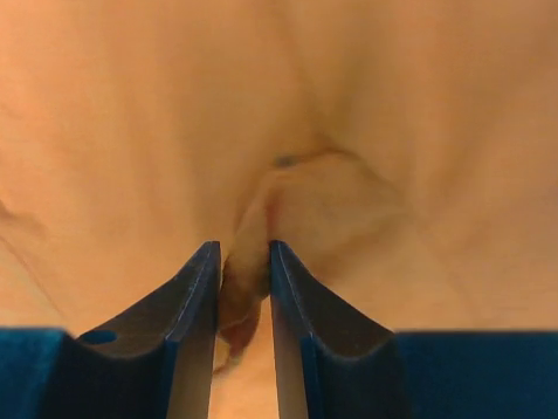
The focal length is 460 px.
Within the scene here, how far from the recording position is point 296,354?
0.257 ft

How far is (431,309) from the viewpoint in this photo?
16.2 centimetres

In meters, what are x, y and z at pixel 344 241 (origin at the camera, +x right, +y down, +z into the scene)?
(0.021, 0.010, 0.153)

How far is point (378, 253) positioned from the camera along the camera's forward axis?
0.509 feet

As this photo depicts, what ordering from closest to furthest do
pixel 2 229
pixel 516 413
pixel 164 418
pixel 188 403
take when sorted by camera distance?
pixel 516 413, pixel 164 418, pixel 188 403, pixel 2 229

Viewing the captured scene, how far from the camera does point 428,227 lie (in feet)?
0.492

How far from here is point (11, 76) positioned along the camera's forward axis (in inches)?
6.17

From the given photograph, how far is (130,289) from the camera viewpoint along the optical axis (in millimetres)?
192

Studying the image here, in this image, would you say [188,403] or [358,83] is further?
[358,83]

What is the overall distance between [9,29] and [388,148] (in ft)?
0.434

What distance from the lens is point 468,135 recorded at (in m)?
0.132

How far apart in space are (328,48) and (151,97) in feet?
0.196

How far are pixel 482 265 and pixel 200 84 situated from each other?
106 mm

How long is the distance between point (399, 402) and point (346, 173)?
0.371ft

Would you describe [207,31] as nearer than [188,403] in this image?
No

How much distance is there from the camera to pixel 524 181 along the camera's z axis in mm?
134

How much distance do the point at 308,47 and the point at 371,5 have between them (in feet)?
0.066

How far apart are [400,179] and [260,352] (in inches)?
3.49

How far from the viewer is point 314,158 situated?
14.7cm

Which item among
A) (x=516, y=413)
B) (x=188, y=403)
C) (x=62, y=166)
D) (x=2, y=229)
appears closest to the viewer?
(x=516, y=413)

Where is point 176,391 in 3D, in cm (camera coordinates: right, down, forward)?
(-1.6, 2.8, 7.0)

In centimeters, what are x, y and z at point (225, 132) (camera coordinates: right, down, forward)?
(-1.8, -2.5, 14.8)

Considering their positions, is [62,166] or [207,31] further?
[62,166]
